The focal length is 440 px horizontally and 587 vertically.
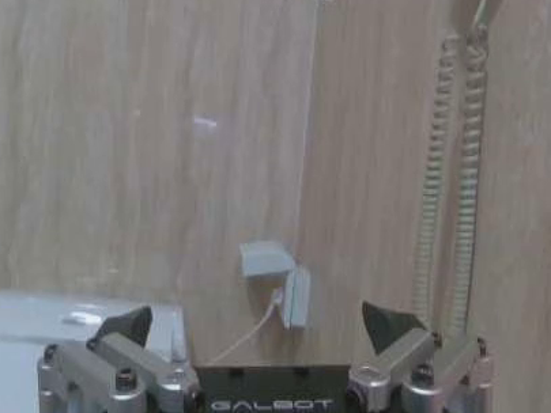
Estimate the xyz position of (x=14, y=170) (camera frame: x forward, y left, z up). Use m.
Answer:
(0.908, 0.569, 0.059)

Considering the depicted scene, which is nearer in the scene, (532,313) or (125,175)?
(532,313)

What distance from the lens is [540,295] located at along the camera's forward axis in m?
0.355

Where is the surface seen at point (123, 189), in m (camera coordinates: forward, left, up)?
(0.958, 0.342, 0.029)

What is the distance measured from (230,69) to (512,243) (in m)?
0.720

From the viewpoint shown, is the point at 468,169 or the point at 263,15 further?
the point at 263,15

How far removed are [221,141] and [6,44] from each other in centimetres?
48.9

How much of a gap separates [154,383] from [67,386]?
40 mm

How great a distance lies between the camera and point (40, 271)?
0.933 metres

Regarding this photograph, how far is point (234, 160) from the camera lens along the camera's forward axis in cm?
100.5

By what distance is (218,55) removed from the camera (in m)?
0.979

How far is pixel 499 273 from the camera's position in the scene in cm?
39.9

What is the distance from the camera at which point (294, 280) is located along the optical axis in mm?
946

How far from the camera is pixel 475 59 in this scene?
17.38 inches

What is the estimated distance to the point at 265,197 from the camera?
1026mm

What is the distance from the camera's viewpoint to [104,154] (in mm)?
945

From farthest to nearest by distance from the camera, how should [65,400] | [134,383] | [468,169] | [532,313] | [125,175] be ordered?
[125,175] → [468,169] → [532,313] → [65,400] → [134,383]

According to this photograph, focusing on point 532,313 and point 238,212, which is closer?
point 532,313

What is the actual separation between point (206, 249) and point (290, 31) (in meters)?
0.423

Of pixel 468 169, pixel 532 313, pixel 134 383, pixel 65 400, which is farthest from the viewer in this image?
pixel 468 169

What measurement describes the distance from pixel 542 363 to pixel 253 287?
0.727 meters

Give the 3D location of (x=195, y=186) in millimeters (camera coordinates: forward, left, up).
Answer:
(992, 185, 35)

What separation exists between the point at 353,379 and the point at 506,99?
0.344m
